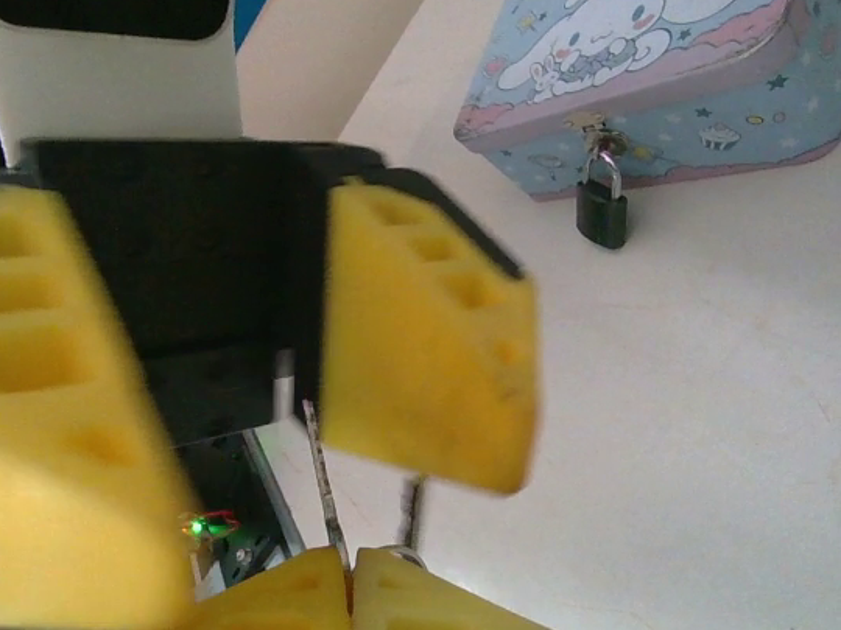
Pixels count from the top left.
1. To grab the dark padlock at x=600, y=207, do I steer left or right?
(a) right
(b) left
(a) right
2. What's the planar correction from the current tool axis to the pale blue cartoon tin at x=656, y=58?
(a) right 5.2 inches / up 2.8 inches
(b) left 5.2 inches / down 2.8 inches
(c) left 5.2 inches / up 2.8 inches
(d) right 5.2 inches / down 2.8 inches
(a) right 5.2 inches / up 2.8 inches
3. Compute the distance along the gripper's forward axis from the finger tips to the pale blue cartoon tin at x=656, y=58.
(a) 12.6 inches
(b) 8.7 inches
(b) 8.7 inches
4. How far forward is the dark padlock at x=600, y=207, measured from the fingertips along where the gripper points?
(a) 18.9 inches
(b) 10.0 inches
(b) 10.0 inches
